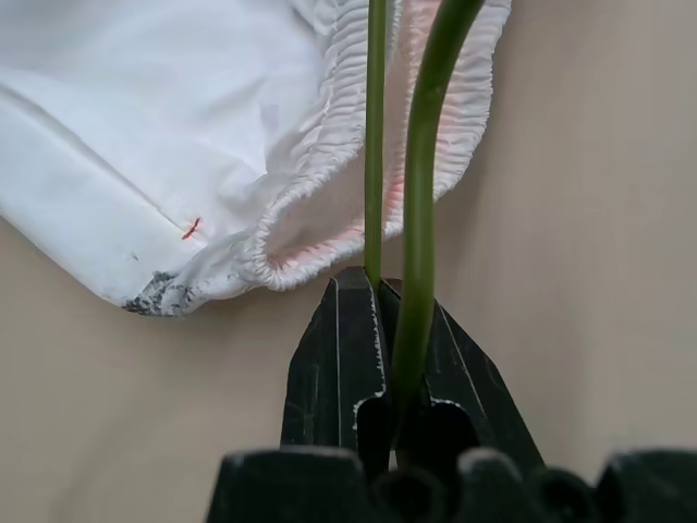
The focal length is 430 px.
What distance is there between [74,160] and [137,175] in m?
0.025

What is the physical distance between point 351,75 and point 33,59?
0.465ft

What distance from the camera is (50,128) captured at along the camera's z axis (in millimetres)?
160

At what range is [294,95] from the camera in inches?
6.23

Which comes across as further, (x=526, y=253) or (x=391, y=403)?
(x=526, y=253)

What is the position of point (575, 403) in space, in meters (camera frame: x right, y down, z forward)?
(0.074, 0.047, 0.136)

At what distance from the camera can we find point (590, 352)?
139 millimetres

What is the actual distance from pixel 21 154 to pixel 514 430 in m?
0.180

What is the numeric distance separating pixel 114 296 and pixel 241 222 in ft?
0.148

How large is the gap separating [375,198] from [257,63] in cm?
9.8

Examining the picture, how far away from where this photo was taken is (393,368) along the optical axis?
2.52 inches

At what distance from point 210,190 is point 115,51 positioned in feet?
0.266

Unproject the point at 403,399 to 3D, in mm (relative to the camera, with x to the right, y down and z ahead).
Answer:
(9, 21, 63)

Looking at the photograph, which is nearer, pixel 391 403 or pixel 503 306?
pixel 391 403

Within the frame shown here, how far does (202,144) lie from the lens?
158 millimetres

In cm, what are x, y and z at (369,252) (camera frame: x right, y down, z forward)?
(0.5, -0.1, 9.4)

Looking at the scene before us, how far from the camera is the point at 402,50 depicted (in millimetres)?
116

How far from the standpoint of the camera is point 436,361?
0.211 ft

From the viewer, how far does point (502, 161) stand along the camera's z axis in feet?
0.488

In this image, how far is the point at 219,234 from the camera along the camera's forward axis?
14.2cm
